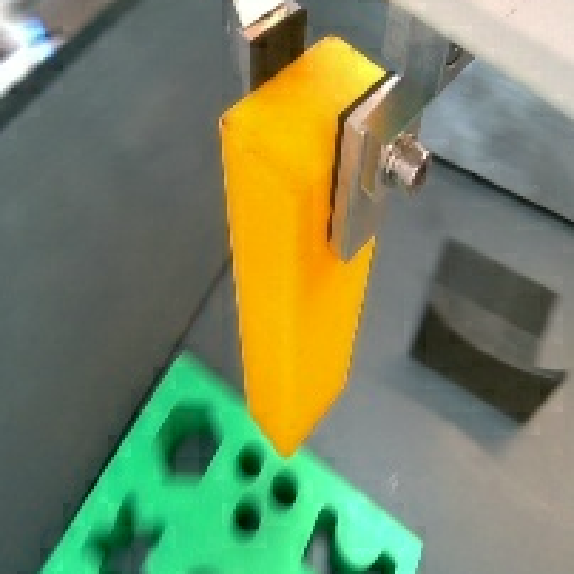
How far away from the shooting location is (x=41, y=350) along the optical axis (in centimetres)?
36.2

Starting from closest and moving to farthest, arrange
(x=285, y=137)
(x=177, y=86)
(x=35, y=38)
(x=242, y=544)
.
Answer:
1. (x=285, y=137)
2. (x=242, y=544)
3. (x=177, y=86)
4. (x=35, y=38)

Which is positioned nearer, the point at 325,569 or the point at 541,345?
the point at 325,569

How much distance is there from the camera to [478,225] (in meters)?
0.541

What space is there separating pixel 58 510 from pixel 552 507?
1.403 ft

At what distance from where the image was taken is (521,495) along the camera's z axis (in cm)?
40.0

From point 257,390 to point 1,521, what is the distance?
261 mm

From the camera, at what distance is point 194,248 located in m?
0.469

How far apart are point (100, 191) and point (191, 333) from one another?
0.138 metres

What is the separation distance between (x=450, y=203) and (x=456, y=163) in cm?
4.7

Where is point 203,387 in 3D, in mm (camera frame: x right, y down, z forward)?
(-72, 65, 381)

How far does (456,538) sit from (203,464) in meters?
0.225

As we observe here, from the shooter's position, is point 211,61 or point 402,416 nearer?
point 402,416

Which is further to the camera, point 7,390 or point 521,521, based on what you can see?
point 521,521

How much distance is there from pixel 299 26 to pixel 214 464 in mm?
277

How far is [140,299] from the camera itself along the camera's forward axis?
425mm

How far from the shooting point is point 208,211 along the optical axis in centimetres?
48.2

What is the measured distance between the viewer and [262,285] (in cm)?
15.6

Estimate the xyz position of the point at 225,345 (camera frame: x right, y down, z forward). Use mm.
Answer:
(-63, 45, 458)

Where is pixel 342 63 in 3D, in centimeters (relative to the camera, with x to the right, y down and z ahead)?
(1.8, -5.3, 14.0)

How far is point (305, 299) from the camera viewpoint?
0.155m

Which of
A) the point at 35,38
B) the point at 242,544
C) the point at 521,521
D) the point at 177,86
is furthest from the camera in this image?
the point at 35,38

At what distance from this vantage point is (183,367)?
389 millimetres
